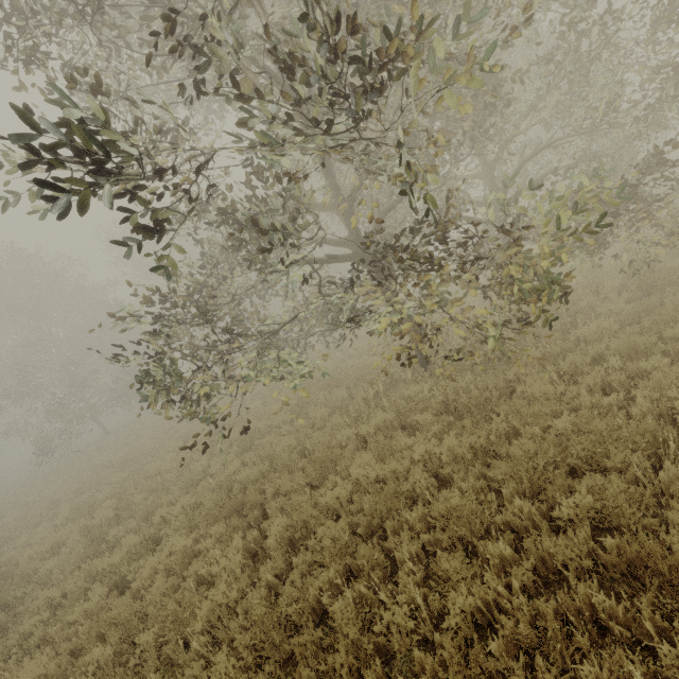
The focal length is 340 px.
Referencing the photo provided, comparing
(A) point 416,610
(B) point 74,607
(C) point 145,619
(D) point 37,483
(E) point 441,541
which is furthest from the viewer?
(D) point 37,483

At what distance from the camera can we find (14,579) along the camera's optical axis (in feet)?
29.1

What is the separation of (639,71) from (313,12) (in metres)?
8.76

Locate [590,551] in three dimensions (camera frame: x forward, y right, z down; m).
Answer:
(3.65, 2.70, 2.27)

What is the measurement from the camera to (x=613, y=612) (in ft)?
9.81

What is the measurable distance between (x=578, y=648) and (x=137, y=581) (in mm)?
7415

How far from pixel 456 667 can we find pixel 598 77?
11604 millimetres

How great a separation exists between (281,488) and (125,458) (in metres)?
13.2

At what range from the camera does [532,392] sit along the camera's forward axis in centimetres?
638

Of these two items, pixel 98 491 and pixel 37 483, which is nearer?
pixel 98 491

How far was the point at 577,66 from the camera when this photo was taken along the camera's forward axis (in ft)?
27.8

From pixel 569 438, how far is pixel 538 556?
6.89 ft

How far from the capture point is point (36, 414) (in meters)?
28.6

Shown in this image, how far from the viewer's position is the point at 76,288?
28531 mm

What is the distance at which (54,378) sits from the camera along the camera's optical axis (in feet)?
83.1

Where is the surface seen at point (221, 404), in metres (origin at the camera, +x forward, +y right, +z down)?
(19.91, -6.94, 3.83)

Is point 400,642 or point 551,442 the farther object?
point 551,442

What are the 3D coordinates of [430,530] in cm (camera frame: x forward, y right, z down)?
(488, 130, 275)

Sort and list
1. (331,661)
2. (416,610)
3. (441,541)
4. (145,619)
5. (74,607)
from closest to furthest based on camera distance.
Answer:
(331,661)
(416,610)
(441,541)
(145,619)
(74,607)

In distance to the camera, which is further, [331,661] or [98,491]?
[98,491]

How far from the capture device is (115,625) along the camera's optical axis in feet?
18.0

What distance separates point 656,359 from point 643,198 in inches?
209

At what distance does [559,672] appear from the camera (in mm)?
2936
